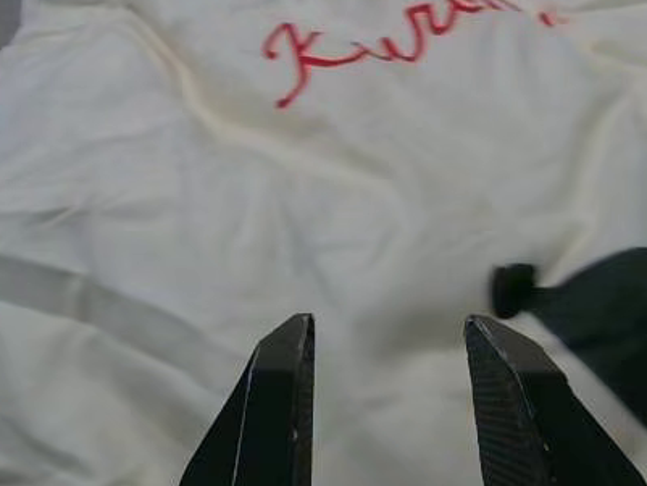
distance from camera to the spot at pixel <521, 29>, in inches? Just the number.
10.3

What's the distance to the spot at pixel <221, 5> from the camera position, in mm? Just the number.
317

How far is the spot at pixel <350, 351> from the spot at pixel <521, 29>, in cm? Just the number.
15.3

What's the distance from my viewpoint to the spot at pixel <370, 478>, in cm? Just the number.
17.6

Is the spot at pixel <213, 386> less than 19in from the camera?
yes

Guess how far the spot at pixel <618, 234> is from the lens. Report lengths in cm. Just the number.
19.0

